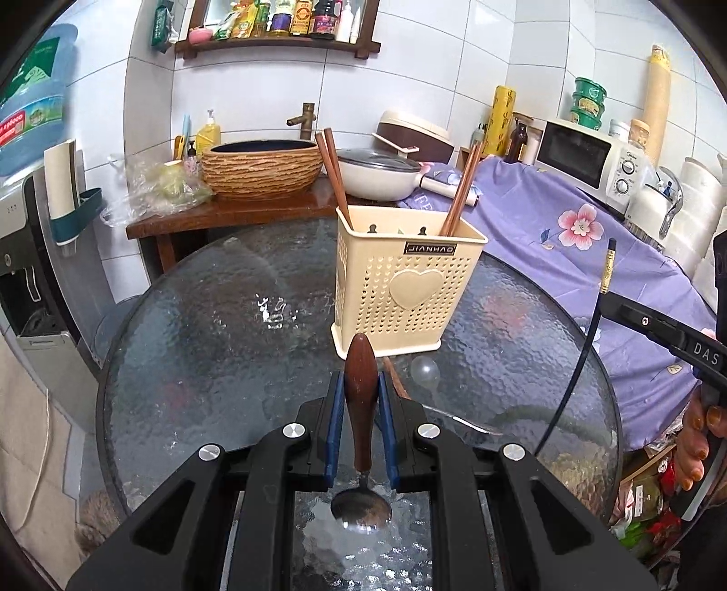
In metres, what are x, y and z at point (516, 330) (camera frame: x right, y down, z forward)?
(0.248, 0.039, 0.401)

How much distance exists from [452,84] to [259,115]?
2.789 feet

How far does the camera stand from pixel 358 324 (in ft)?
0.932

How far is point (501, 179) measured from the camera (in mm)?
906

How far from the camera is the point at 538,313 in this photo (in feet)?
1.476

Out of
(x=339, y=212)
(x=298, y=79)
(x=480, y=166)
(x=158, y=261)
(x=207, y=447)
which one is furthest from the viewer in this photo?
(x=480, y=166)

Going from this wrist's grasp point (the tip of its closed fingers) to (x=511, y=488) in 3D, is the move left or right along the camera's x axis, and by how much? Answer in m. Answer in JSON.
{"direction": "right", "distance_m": 0.037}

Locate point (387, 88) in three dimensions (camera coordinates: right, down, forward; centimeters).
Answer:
(10.0, -89.1, 88.5)

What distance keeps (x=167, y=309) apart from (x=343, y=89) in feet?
3.347

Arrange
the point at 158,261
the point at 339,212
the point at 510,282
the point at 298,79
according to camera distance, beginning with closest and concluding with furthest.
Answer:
1. the point at 339,212
2. the point at 510,282
3. the point at 158,261
4. the point at 298,79

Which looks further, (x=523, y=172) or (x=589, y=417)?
(x=523, y=172)

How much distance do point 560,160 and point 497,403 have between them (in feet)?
3.247

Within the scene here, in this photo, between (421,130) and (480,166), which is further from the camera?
(480,166)

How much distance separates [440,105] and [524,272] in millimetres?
867

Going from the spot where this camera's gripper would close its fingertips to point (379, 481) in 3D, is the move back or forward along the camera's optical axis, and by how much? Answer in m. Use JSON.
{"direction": "forward", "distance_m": 0.077}

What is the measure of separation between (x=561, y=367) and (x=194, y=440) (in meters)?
0.488

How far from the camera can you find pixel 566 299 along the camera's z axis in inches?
23.23

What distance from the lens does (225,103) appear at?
2.441 feet

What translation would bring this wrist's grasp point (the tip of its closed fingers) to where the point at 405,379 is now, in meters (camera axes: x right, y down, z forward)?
(0.048, 0.048, 0.173)

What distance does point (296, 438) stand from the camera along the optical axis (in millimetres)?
74

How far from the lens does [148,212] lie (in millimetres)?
557

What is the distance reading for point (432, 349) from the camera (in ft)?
1.121

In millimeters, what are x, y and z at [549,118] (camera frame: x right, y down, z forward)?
(734, -735, 723)

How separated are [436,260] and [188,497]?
0.817ft

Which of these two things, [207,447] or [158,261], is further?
[158,261]

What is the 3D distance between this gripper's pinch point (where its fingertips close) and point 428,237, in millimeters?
148

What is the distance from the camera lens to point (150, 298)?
0.342m
